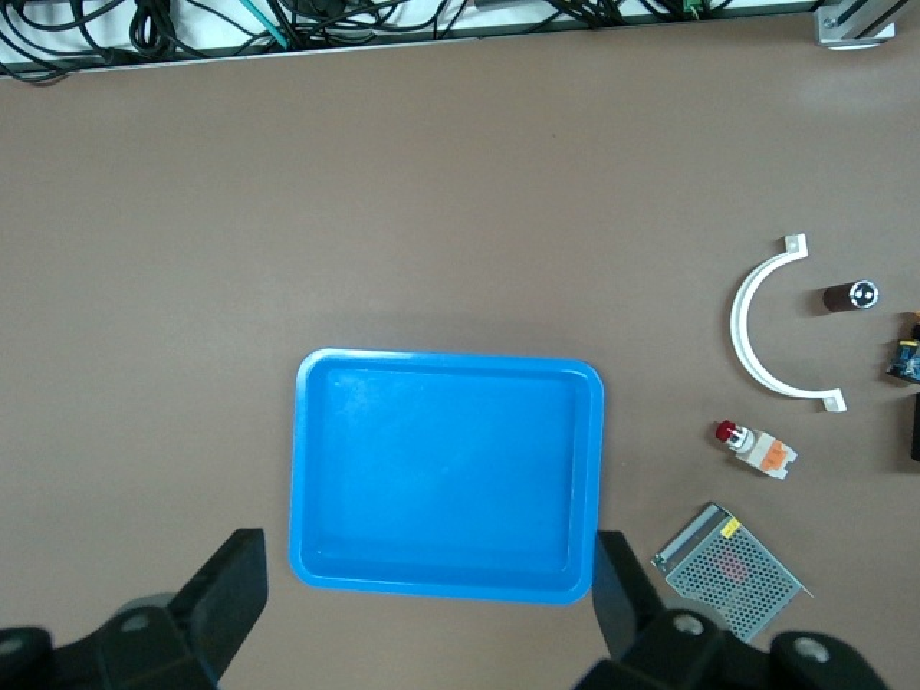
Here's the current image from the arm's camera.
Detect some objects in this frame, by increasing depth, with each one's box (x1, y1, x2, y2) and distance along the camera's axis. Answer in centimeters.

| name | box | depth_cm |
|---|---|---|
| black cylinder | [822, 280, 880, 312] | 57.4 |
| white bottle | [716, 420, 798, 479] | 59.7 |
| blue plastic tray | [289, 349, 604, 604] | 63.1 |

